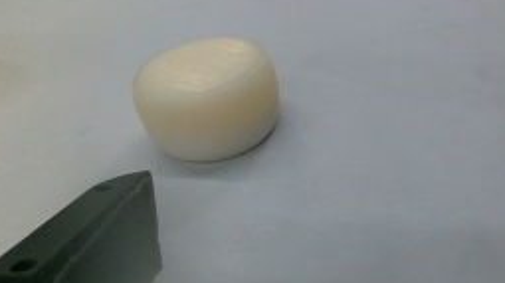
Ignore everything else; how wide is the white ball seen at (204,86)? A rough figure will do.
About 6 cm

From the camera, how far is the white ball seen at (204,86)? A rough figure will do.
About 18 cm

